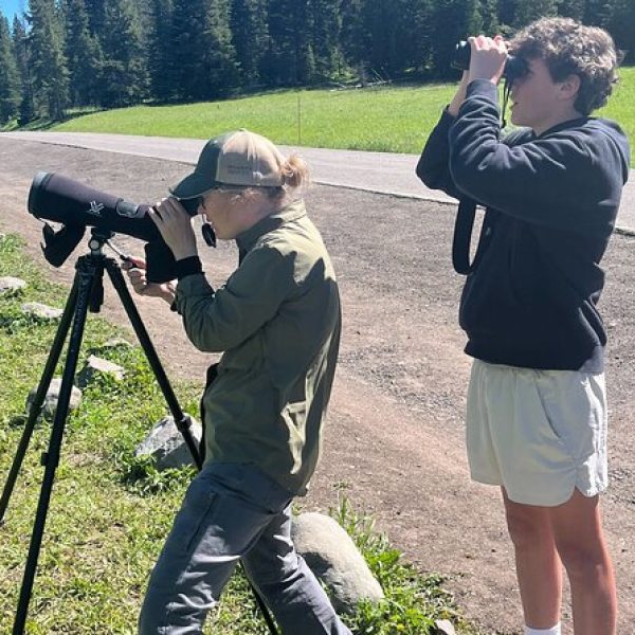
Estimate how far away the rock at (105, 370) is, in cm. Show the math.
Edge pixels: (76, 379), (123, 368)
Real span ≈ 35.7 cm
Apparent span = √((123 − 76)² + (379 − 368)²) = 48 px
Focal length ≈ 820 px
Depth = focal length × real span / apparent span = 820 × 35.7 / 48 = 609.9 cm
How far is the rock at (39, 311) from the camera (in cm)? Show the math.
Edge pixels: (21, 306), (60, 317)
Real span ≈ 38.2 cm
Apparent span = √((60 − 21)² + (317 − 306)²) = 41 px
Depth = focal length × real span / apparent span = 820 × 38.2 / 41 = 764.0 cm
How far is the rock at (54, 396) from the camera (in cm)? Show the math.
Edge pixels: (25, 410), (82, 391)
Real span ≈ 38.9 cm
Apparent span = √((82 − 25)² + (410 − 391)²) = 60 px
Depth = focal length × real span / apparent span = 820 × 38.9 / 60 = 531.6 cm
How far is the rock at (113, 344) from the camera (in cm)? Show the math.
Edge pixels: (98, 348), (132, 345)
Real span ≈ 28.1 cm
Apparent span = √((132 − 98)² + (348 − 345)²) = 34 px
Depth = focal length × real span / apparent span = 820 × 28.1 / 34 = 677.7 cm
